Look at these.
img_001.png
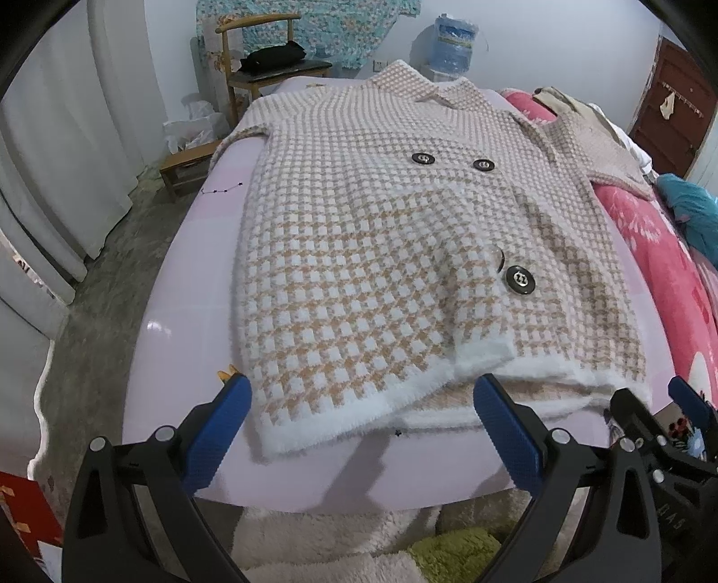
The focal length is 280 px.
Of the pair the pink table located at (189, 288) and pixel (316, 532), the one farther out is the pink table located at (189, 288).
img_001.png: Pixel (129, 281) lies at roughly 75 cm from the camera.
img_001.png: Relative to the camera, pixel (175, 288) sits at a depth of 17 cm.
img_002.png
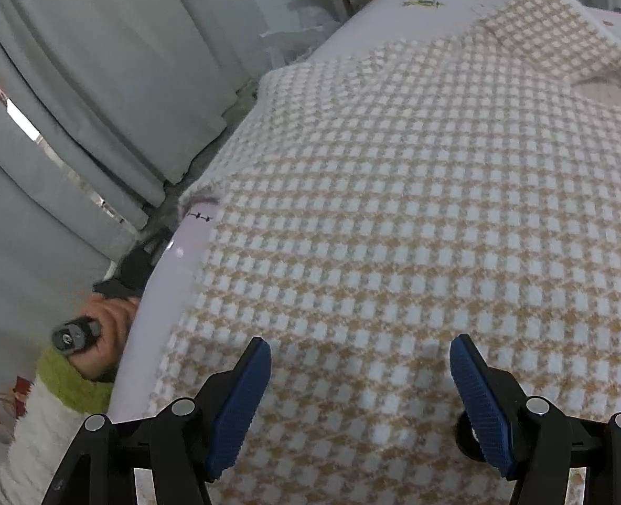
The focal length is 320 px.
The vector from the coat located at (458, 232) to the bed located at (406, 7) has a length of 35 cm.
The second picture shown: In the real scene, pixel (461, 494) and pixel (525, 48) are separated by 28 cm, point to point.
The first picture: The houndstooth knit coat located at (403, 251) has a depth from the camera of 17 cm.
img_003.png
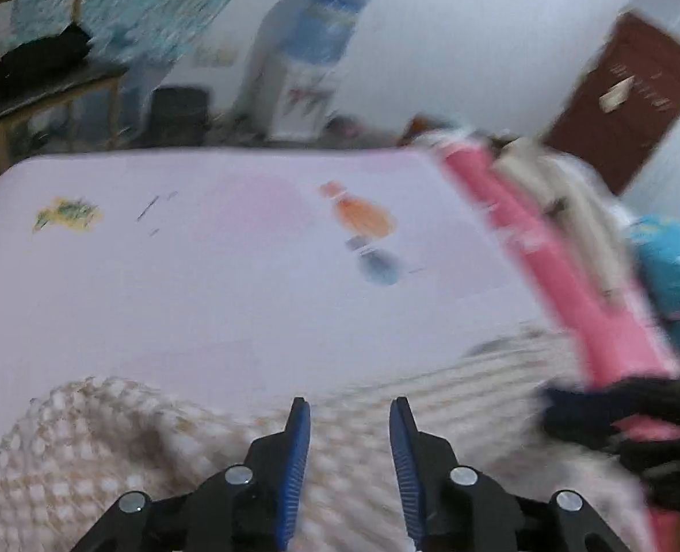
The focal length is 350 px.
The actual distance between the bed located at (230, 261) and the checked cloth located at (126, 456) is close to 17 cm.
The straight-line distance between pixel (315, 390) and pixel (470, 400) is 10 cm.
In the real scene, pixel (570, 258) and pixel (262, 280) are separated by 44 cm, point to point.
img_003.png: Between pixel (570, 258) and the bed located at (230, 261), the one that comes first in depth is the bed located at (230, 261).
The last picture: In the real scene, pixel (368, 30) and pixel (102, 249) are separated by 149 cm, point to point.
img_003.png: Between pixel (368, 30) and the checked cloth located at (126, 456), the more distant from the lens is pixel (368, 30).
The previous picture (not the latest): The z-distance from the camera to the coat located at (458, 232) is 14 cm.
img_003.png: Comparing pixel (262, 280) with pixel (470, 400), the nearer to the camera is pixel (470, 400).
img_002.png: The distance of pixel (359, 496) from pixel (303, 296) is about 10 cm.
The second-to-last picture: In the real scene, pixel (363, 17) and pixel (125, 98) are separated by 98 cm, point to point.
